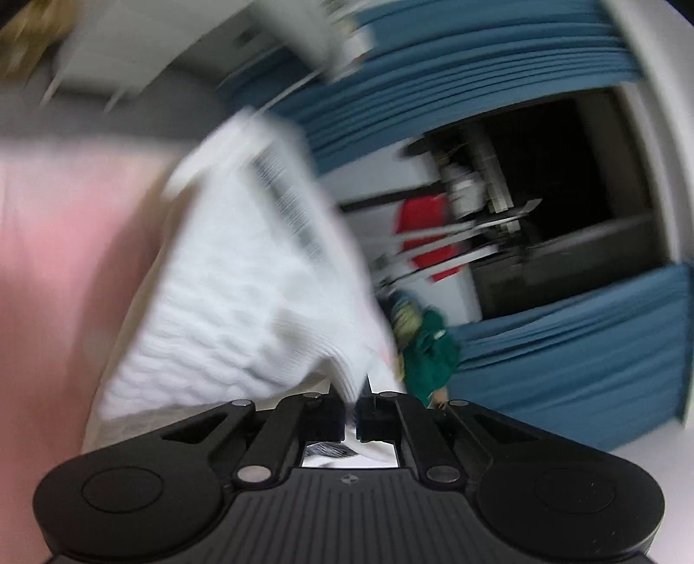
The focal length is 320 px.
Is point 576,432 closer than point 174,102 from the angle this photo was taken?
No

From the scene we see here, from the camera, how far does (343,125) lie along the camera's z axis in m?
1.51

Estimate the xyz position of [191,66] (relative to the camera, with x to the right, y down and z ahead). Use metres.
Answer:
(-0.831, -1.225, 1.211)

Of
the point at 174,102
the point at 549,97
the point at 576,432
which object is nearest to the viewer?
the point at 174,102

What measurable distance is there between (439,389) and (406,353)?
0.38m

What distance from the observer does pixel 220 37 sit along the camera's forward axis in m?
1.10

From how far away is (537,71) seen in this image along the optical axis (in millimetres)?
1195

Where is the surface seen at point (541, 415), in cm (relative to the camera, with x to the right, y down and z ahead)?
(123.6, 74.4, 174.4)

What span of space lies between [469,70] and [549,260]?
46.08 inches

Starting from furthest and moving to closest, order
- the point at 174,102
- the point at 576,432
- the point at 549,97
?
1. the point at 576,432
2. the point at 549,97
3. the point at 174,102

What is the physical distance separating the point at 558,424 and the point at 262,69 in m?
2.87

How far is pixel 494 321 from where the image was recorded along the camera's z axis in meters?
1.66

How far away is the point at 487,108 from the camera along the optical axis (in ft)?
4.43

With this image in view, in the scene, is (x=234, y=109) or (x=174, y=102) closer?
(x=174, y=102)

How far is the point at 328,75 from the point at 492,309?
5.153 feet

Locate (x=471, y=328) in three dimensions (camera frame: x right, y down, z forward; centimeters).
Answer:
(66.8, 15.5, 170.3)

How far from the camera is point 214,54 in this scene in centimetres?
120.7

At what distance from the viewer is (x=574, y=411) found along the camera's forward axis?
1.67 metres

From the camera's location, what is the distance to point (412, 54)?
1316 millimetres

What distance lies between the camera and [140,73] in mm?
677

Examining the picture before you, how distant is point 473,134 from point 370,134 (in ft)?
2.33

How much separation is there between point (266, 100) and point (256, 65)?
0.25 meters

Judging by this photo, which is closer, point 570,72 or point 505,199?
point 570,72
